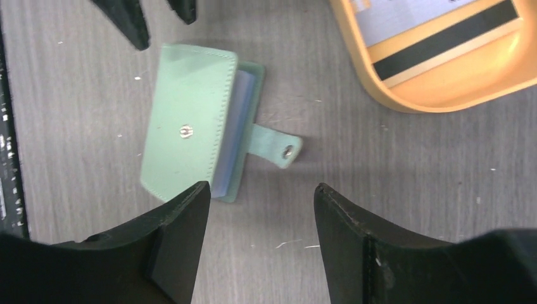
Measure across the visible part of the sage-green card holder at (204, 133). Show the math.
Real size ≈ 10.6 cm
Edge pixels: (150, 118), (301, 144)
Size in the image = √((301 − 150)² + (144 − 118)²) = 153 px
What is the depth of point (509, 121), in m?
0.169
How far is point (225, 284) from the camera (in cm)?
22.1
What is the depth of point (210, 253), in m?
0.220
